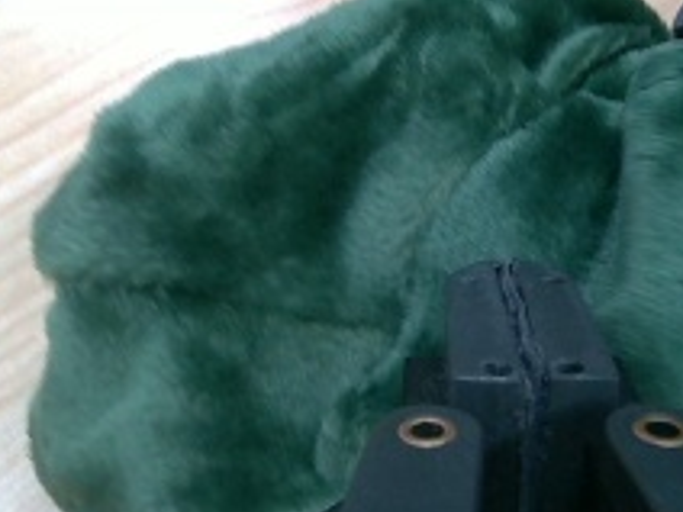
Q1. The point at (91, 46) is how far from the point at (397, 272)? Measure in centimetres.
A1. Roughly 14.9 centimetres in a straight line.

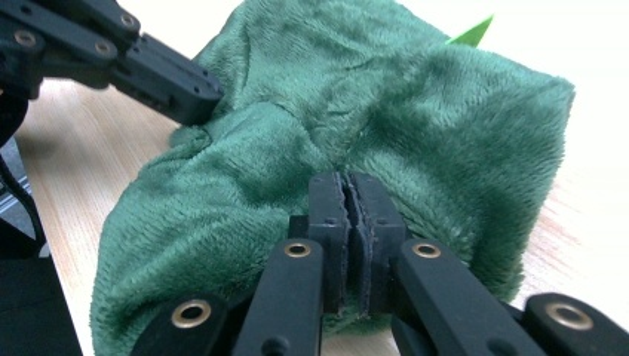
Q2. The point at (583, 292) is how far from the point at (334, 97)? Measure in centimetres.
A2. Roughly 10.9 centimetres in a straight line.

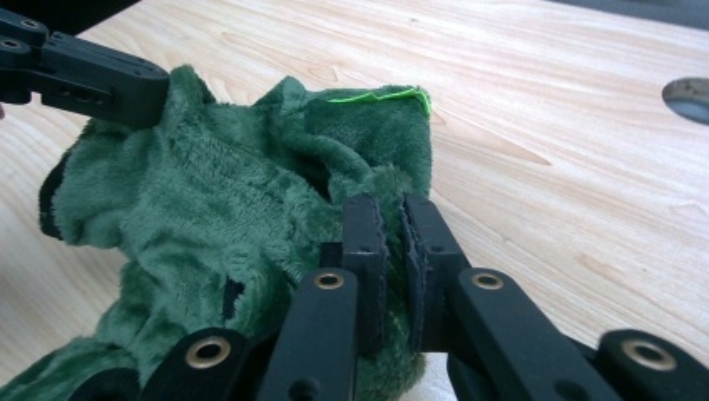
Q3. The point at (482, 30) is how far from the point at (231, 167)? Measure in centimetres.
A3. Roughly 27.4 centimetres in a straight line.

